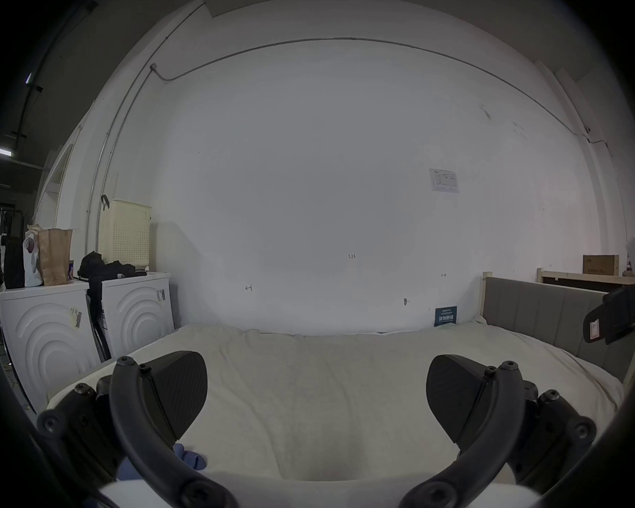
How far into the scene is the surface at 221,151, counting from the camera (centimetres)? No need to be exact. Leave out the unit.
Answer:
122
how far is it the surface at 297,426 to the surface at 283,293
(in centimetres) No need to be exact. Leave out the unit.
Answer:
82
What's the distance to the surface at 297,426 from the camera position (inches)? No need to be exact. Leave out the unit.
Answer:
15
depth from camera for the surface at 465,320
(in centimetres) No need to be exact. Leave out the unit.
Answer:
106
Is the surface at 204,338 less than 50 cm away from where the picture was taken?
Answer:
no
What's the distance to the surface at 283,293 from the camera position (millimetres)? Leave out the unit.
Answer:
1160
